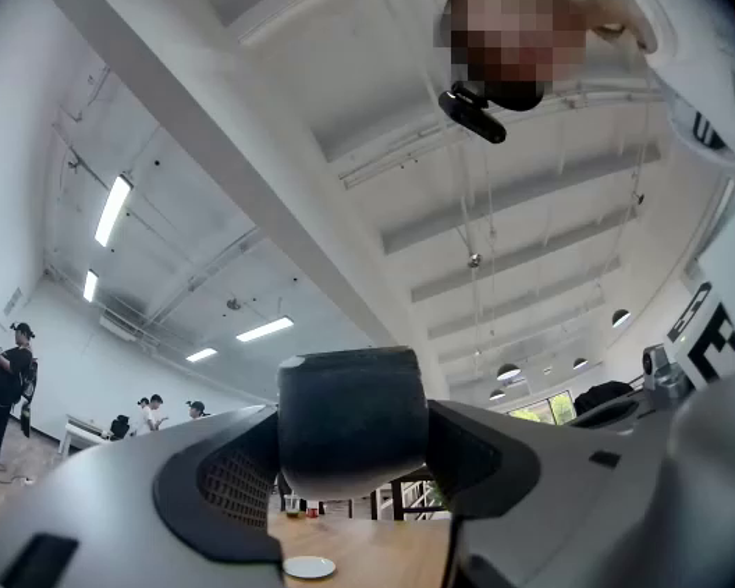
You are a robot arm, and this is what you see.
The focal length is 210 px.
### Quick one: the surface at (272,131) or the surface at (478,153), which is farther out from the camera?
the surface at (478,153)

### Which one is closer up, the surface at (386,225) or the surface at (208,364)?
the surface at (386,225)

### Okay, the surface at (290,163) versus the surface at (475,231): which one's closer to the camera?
the surface at (290,163)

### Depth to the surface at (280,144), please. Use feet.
4.0 feet

